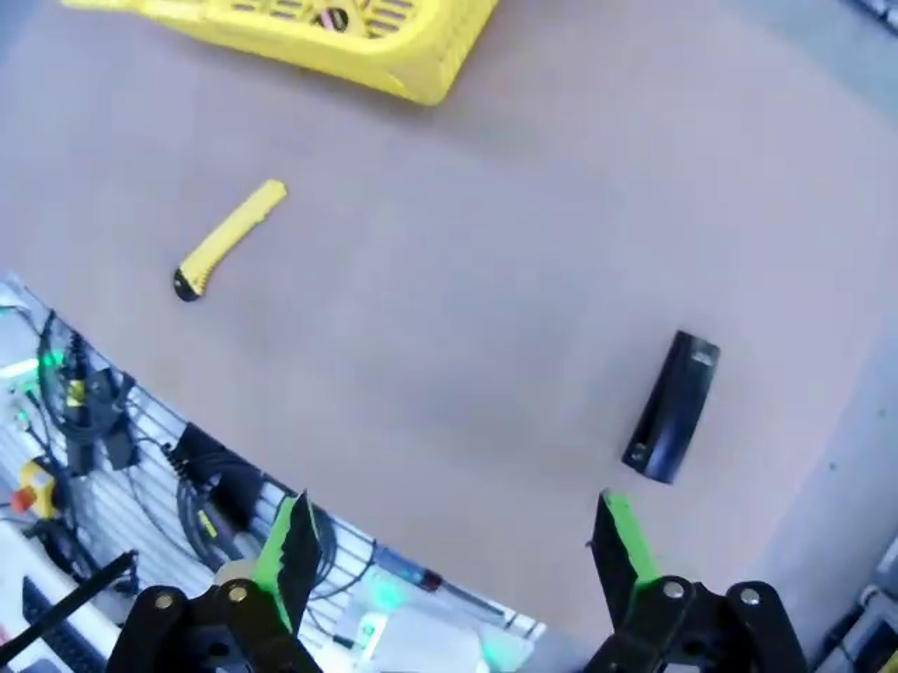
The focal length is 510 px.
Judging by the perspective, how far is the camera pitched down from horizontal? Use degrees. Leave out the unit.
80

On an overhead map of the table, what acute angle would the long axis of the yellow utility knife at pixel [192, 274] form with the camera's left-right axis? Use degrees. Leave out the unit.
38

